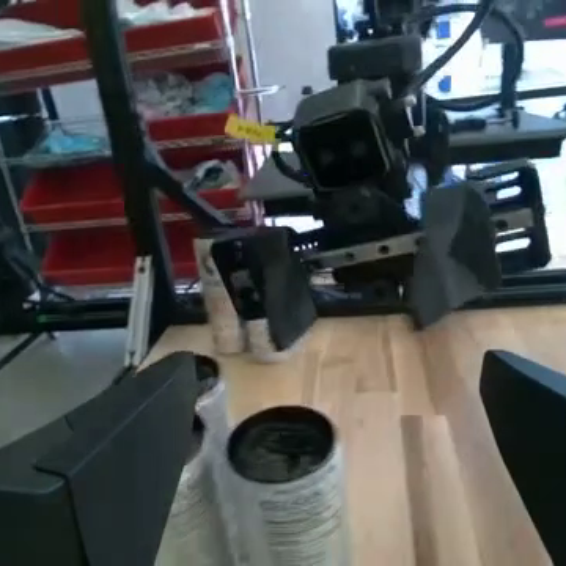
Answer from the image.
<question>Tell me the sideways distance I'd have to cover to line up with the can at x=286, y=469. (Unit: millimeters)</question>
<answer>16 millimeters to the left.</answer>
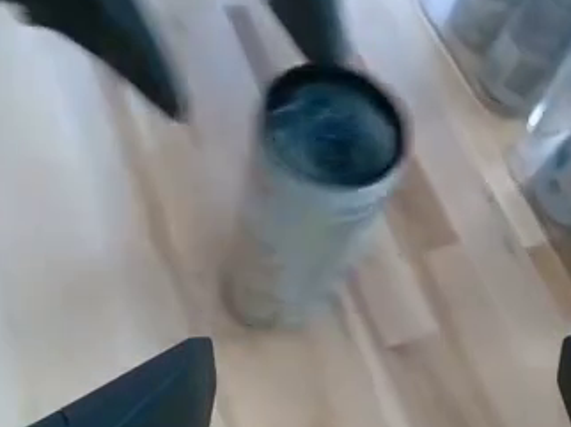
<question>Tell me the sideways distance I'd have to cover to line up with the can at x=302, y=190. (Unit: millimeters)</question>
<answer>25 millimeters to the left.</answer>
